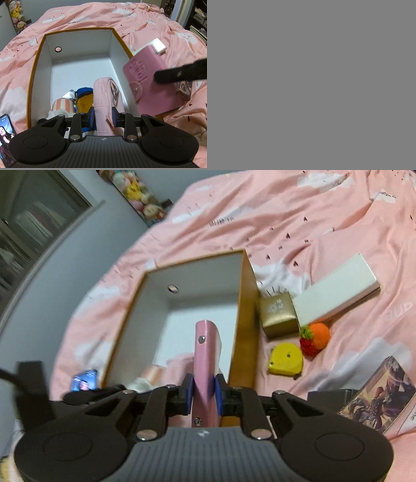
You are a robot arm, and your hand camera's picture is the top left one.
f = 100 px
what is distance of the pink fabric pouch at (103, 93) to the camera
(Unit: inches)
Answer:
5.7 inches
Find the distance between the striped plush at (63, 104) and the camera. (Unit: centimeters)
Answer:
18.6 centimeters
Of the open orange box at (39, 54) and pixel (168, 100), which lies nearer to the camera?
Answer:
Pixel (168, 100)
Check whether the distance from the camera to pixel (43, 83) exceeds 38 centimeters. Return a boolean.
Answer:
False
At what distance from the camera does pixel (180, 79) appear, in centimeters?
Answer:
8.5 centimeters
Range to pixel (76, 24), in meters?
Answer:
0.413 meters
